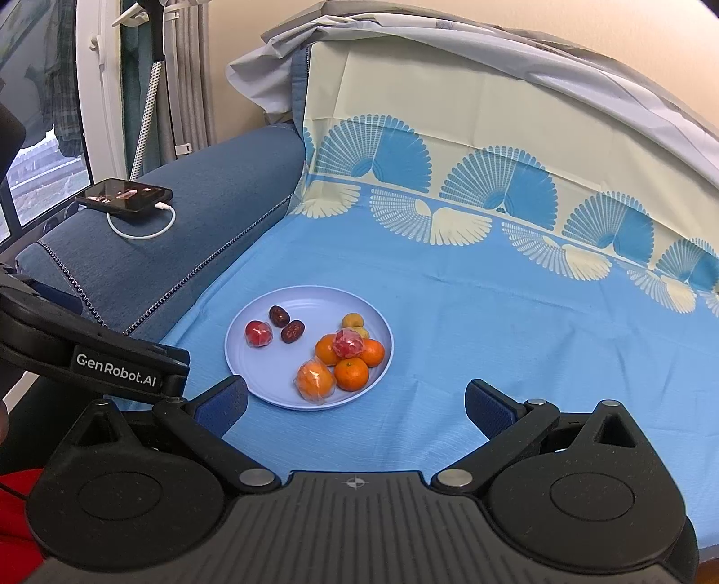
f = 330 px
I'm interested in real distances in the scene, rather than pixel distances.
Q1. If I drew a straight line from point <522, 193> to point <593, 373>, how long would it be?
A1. About 446mm

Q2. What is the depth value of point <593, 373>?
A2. About 384mm

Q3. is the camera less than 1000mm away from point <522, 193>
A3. Yes

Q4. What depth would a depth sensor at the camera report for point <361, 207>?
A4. About 731mm

